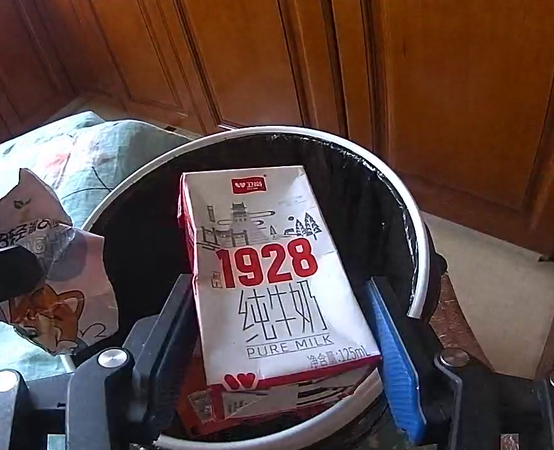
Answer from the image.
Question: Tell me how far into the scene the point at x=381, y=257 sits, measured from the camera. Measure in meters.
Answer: Approximately 0.236 meters.

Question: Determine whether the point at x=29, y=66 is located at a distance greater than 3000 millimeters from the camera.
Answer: Nope.

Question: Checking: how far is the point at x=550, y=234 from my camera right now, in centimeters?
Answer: Approximately 58.8 centimeters.

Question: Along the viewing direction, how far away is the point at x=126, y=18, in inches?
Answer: Approximately 35.0 inches.

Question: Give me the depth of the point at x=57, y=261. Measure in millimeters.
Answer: Approximately 135 millimeters.

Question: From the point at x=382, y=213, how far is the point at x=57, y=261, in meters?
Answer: Approximately 0.172 meters.

